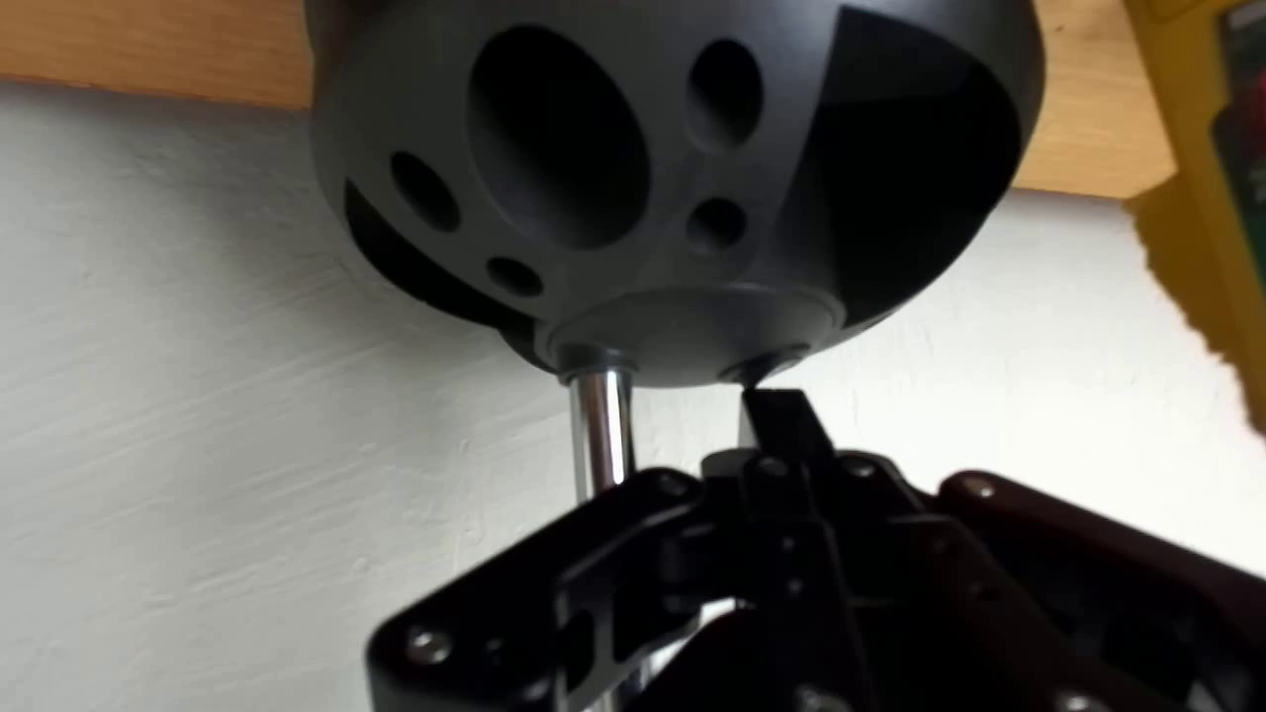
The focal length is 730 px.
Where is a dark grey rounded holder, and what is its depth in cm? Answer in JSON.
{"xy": [661, 181], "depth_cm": 11.8}
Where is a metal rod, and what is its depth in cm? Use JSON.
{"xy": [604, 387], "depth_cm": 15.7}
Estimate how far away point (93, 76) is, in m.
0.19
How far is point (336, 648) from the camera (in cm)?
20.7
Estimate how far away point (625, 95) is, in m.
0.11
